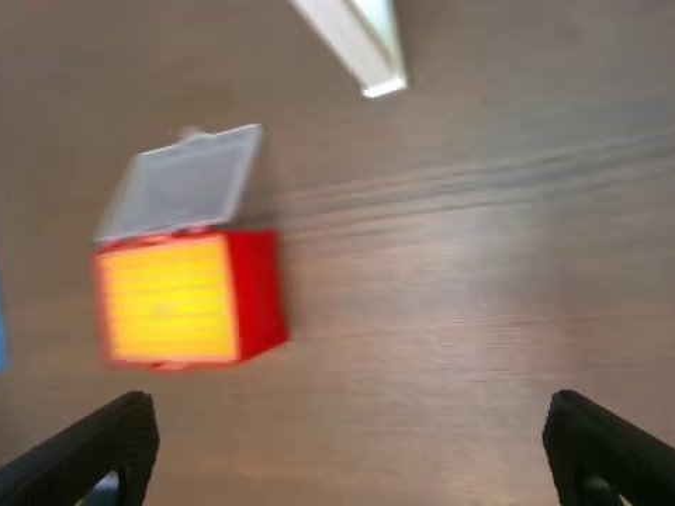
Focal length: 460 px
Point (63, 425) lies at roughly 0.46 metres from the camera.
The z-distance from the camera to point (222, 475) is 0.38 metres.
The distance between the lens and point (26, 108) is 0.47 metres.
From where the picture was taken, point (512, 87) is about 0.27 metres away.
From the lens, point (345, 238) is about 0.32 metres away.
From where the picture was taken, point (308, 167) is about 0.33 metres away.
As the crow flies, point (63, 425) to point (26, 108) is 0.32 metres.
